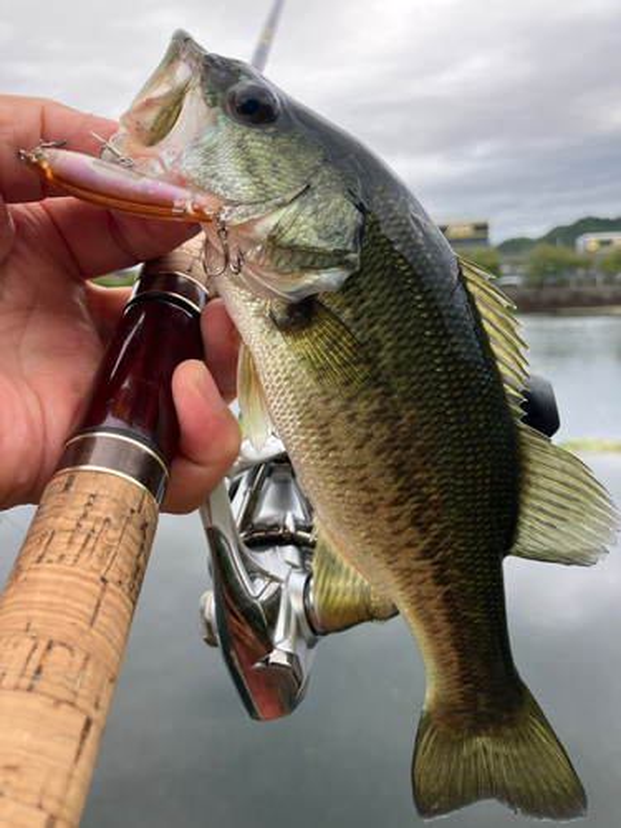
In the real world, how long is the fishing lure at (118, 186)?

53 mm

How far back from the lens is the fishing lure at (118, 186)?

208 mm

